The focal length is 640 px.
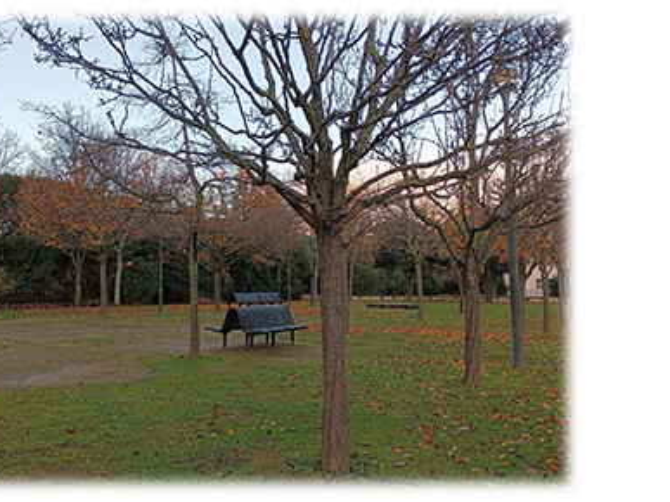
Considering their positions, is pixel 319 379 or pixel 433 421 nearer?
pixel 433 421

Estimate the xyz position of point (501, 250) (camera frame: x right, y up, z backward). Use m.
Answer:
(4.43, 0.02, -18.28)

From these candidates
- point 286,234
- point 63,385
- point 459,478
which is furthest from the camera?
point 286,234

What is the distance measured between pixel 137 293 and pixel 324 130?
88.6 feet

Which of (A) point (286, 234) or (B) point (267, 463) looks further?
(A) point (286, 234)

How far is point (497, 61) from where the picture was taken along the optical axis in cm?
433

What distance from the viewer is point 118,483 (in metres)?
3.71

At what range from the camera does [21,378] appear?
760cm

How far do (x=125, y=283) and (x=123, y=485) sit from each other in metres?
26.7

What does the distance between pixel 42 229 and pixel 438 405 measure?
64.3ft

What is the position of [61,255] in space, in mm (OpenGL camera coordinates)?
(-12069, -194, -26825)

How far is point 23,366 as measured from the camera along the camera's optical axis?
342 inches

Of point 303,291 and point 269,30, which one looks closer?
point 269,30

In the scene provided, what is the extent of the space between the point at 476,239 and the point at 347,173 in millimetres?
4245

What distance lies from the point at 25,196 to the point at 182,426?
2067cm

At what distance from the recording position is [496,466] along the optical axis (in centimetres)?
437

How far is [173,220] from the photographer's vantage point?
22923 mm

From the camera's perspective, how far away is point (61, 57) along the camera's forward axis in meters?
4.58

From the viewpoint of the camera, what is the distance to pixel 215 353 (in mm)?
10173

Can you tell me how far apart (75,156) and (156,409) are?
132 inches

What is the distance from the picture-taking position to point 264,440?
481 cm

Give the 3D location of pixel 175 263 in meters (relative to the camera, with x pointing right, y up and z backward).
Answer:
(-7.78, -0.64, -30.63)

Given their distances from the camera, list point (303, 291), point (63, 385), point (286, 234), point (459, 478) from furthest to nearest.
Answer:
point (303, 291) → point (286, 234) → point (63, 385) → point (459, 478)
